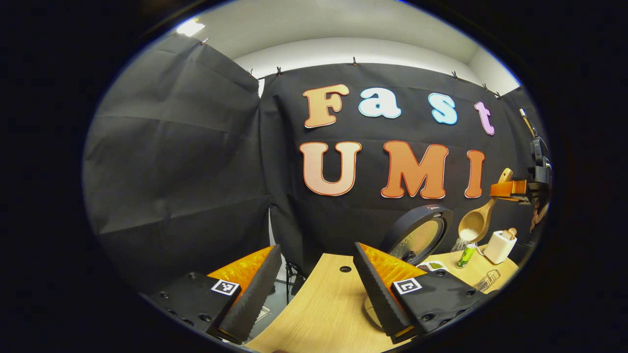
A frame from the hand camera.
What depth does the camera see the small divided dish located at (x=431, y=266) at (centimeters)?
~48.4 centimeters.

